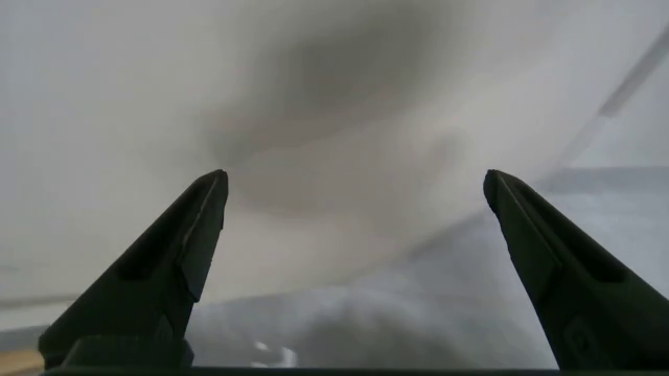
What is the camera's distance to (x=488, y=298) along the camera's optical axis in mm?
633

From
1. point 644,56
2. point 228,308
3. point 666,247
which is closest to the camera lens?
point 644,56

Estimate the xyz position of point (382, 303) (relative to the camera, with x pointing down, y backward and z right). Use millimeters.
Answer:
(243, -712, 102)

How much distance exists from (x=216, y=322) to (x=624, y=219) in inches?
35.14

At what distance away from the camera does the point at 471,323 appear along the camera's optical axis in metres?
0.634

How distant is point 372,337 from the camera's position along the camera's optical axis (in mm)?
704

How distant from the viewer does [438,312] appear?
2.175 ft

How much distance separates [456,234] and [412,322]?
196 millimetres

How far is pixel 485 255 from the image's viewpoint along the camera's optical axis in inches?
25.64

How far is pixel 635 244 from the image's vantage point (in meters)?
0.558

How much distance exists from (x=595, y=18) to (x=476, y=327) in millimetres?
570

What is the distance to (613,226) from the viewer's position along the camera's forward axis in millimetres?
576

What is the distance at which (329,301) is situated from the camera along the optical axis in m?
0.761

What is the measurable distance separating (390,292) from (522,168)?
37.7cm

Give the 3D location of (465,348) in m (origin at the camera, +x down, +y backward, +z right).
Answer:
(0.299, -0.629, 0.246)

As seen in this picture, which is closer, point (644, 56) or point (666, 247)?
point (644, 56)

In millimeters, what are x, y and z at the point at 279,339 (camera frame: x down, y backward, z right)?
(355, -790, -124)

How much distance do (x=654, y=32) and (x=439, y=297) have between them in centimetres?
55.4

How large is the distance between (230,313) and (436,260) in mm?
527

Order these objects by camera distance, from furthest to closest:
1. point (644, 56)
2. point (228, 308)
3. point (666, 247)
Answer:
point (228, 308) → point (666, 247) → point (644, 56)

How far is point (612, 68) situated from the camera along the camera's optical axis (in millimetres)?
249

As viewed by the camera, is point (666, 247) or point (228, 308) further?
point (228, 308)
